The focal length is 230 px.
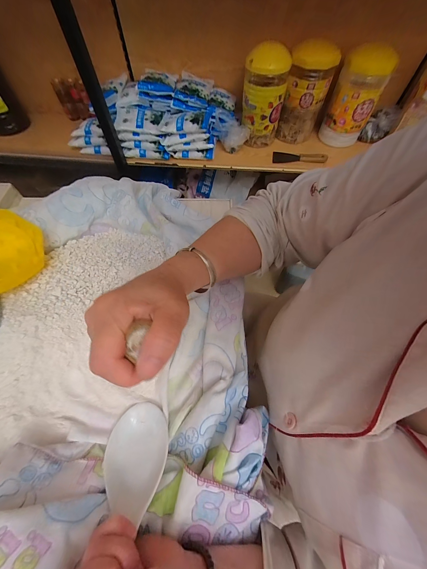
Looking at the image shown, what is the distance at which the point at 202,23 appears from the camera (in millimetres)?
612

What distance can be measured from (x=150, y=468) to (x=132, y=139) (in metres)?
0.886

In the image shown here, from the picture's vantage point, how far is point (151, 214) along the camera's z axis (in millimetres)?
401

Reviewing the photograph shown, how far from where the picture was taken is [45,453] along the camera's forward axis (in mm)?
232

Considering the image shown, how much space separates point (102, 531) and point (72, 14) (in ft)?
2.868

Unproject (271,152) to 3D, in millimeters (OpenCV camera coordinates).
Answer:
(213, -486, 833)

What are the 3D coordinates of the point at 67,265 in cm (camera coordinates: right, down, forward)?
(-22.0, -2.8, 34.2)

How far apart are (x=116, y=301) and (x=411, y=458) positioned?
22.8cm

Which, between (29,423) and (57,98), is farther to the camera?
(57,98)

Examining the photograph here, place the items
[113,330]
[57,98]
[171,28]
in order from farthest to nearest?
[57,98] > [171,28] > [113,330]

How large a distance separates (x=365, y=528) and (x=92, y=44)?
4.104 ft

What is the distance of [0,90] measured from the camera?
81.5 centimetres

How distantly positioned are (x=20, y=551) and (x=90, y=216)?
398 mm

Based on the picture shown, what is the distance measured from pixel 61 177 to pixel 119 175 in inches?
10.27

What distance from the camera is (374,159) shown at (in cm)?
19.8

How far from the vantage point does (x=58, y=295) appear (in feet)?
1.024

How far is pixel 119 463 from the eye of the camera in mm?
237

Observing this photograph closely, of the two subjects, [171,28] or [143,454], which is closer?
[143,454]

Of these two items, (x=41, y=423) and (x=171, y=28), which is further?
(x=171, y=28)

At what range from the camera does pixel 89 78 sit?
586 mm

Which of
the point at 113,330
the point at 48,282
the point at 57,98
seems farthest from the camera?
the point at 57,98

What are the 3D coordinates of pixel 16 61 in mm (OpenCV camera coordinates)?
(-678, -767, 779)

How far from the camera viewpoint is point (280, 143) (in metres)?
0.855
